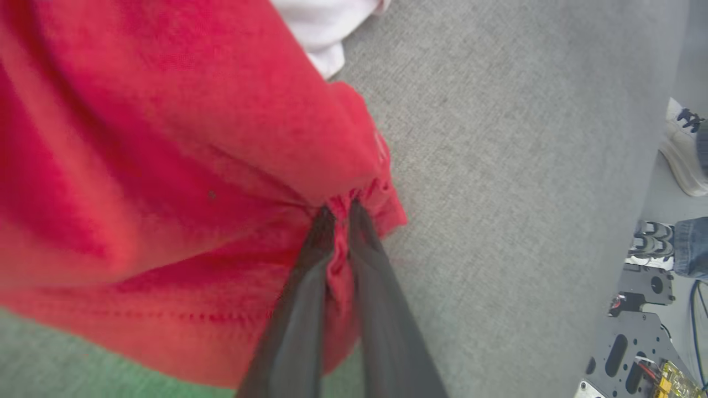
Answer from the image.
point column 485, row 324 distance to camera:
4.1 inches
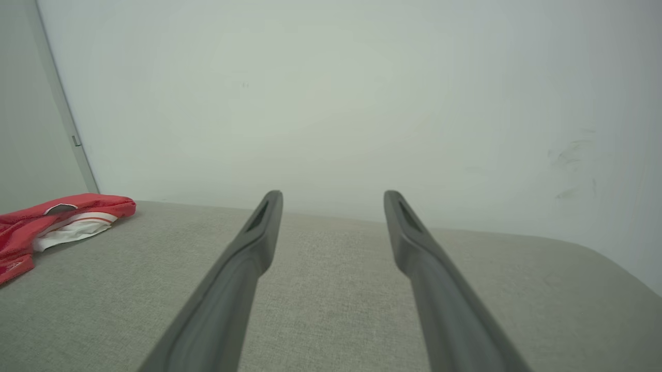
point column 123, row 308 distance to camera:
10.8 inches
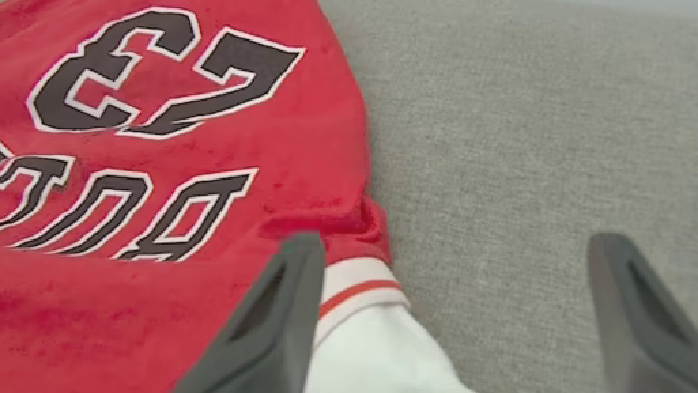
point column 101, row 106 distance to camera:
11.8 inches
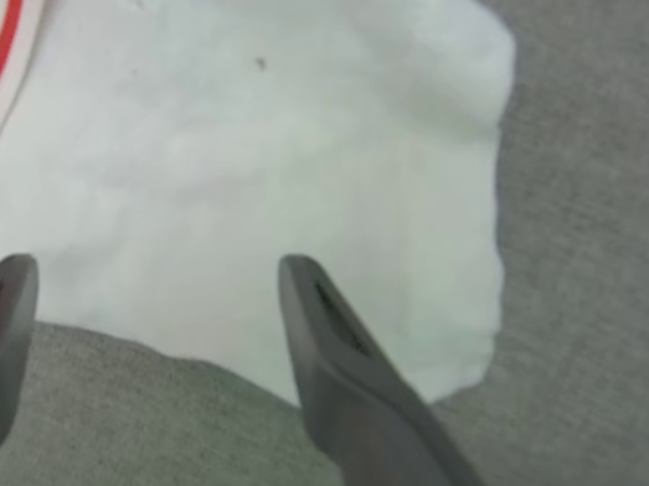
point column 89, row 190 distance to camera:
4.7 inches
